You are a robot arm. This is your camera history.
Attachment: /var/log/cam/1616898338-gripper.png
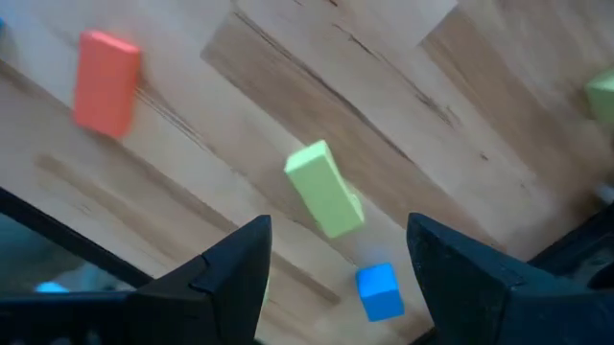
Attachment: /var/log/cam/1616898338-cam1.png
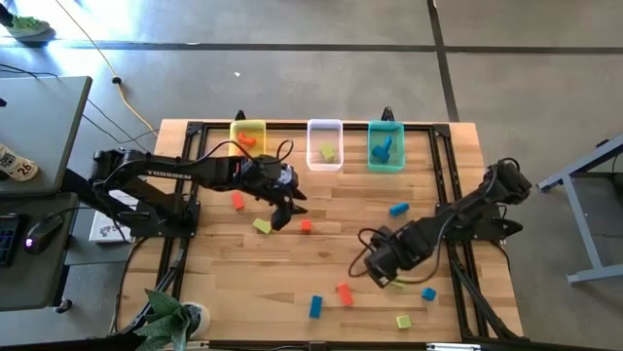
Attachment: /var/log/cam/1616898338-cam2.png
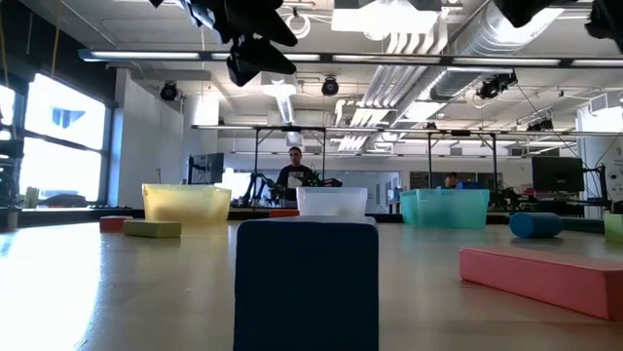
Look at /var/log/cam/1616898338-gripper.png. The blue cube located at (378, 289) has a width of 31 millimetres.
